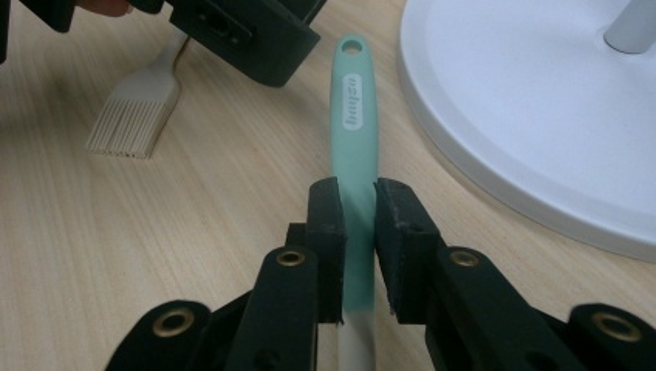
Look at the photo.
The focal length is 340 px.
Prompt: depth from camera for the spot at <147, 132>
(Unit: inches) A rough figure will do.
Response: About 6 inches.

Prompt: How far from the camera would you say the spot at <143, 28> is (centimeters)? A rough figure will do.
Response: About 20 centimeters.

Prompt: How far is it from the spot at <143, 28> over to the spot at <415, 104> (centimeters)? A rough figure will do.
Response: About 17 centimeters.

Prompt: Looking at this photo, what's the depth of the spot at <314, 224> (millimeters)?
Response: About 73 millimeters.

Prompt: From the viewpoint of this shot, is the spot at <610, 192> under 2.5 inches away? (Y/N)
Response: N.

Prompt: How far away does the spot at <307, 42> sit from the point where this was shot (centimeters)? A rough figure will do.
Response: About 10 centimeters.

